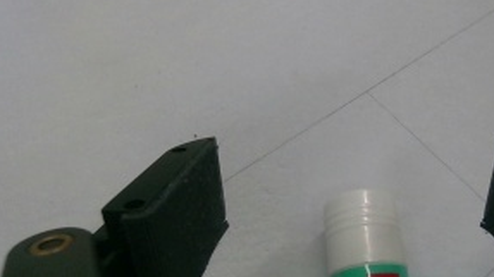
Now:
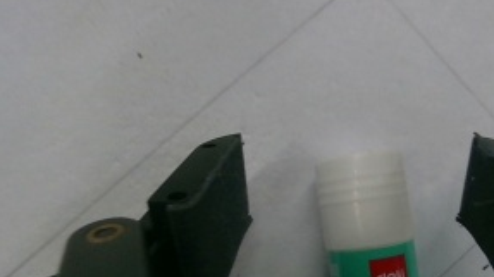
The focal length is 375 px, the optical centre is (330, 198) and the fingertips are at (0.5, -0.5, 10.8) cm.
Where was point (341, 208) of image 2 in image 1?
[341, 234]
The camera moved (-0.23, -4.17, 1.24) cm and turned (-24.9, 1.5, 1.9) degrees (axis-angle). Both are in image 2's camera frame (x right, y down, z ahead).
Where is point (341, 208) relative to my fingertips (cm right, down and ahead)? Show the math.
Same point in image 1: (341, 234)
Lens distortion: small
With the camera's turn undone = (341, 234) rotated by (24.9, -1.5, -1.9) degrees = (330, 66)
Parallax in y = 66 - 208 = -142 px
Pixels from centre = 66 - 198 = -132 px
Depth = (focal length · move down - pixels from centre · move ahead) / parallax = (375 · (-4.17) - (-132) · 1.24) / (-142) = (-1563.75 - (-163.68)) / (-142) = -1400.07 / (-142) = 9.9 cm
Right of the camera = (x - centre x) · depth / focal length = (341 - 330) · 9.9 / 375 = 0.3 cm
Down from the camera = (y - centre y) · depth / focal length = (208 - 198) · 9.9 / 375 = 0.3 cm
Offset = (right, down, depth) - fingertips = (0.3, 0.3, 9.9) - (0.5, -0.5, 10.8) = (-0.2, 0.8, -0.9) cm
Between the fingers? yes
